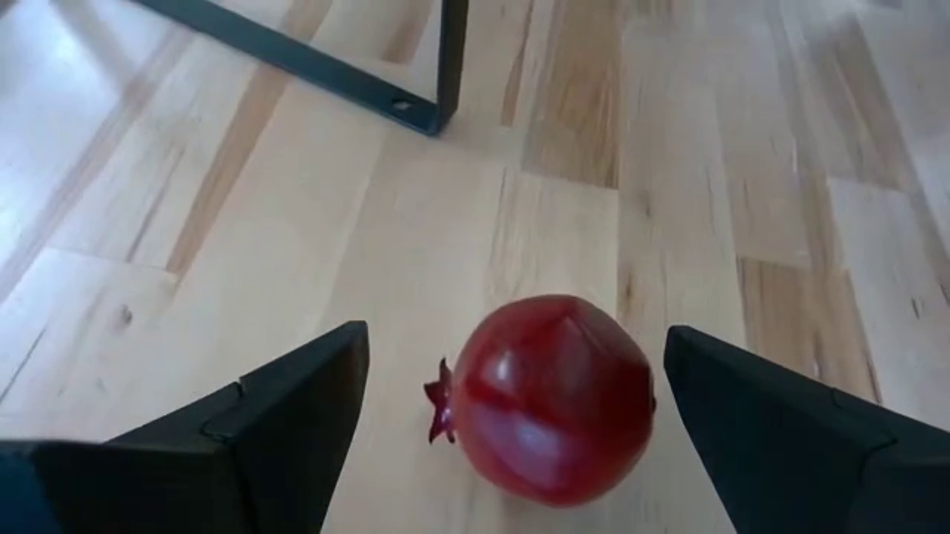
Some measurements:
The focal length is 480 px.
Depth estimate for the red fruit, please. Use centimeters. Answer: around 9.8 cm
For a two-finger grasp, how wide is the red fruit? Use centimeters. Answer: around 4.6 cm
